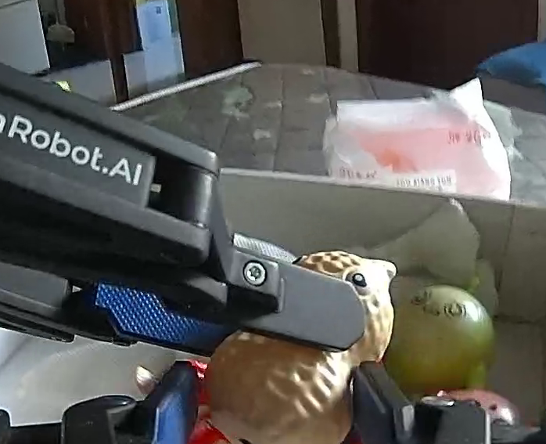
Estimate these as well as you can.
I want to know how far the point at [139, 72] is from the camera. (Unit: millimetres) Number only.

3523

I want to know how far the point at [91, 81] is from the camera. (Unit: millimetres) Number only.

3511

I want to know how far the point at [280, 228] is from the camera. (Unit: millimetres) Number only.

302

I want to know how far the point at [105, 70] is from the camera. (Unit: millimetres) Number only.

3590

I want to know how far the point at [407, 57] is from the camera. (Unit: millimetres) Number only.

2472

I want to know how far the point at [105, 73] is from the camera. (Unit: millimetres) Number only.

3569

